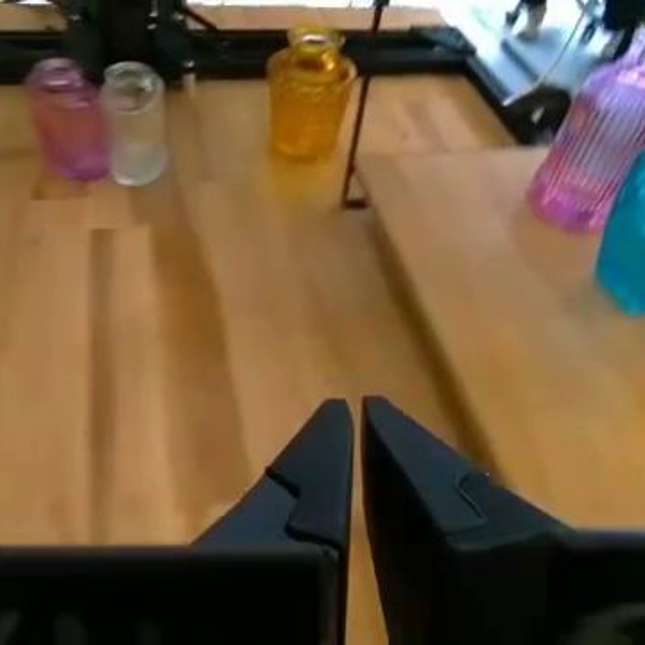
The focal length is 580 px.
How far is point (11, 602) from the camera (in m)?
0.035
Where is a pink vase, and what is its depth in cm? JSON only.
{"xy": [617, 122], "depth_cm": 36.7}
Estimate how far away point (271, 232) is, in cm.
45.8
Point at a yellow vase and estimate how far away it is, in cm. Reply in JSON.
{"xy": [310, 70], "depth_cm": 47.7}
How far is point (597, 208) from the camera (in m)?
0.409
